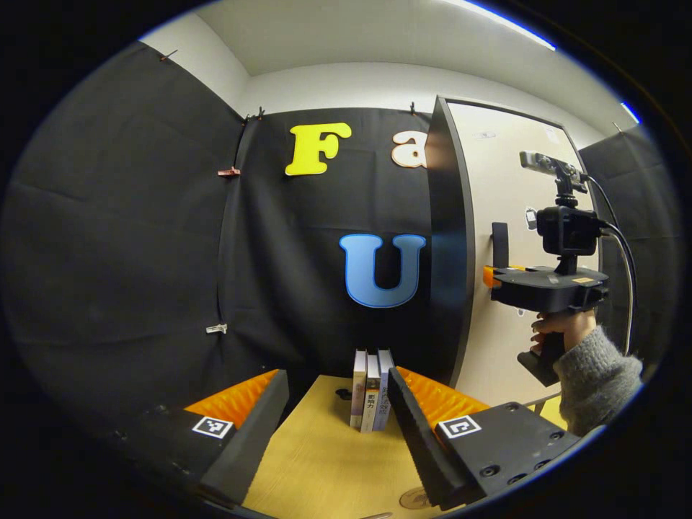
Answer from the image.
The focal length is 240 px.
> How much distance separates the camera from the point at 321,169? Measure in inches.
Around 35.6in.
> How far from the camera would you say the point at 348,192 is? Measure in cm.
Around 89.1cm.
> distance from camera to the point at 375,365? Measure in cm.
Around 53.2cm.
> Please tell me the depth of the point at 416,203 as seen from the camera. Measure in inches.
Around 34.2in.
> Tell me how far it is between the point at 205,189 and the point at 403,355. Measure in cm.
Around 104.0cm.
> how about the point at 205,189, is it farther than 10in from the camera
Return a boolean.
True
